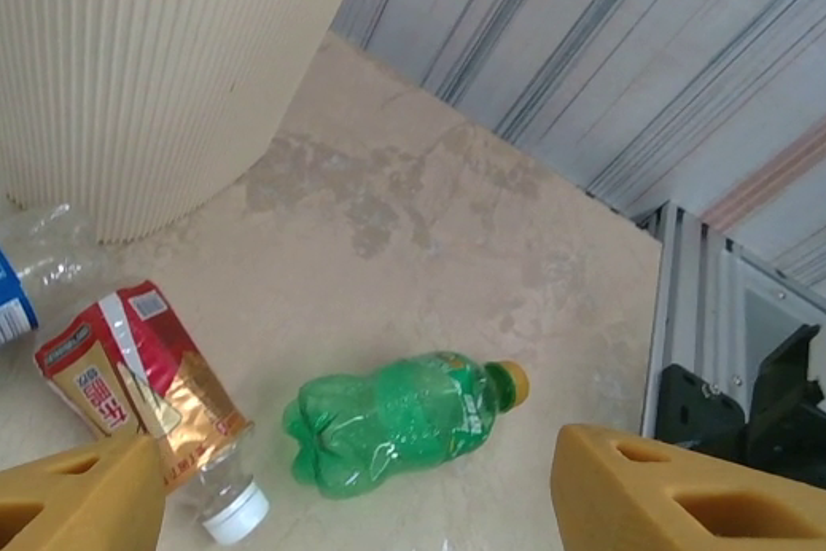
depth to the red-labelled bottle at pixel (147, 386) (mm) = 276
the green bottle at pixel (393, 422) width across (mm) = 57
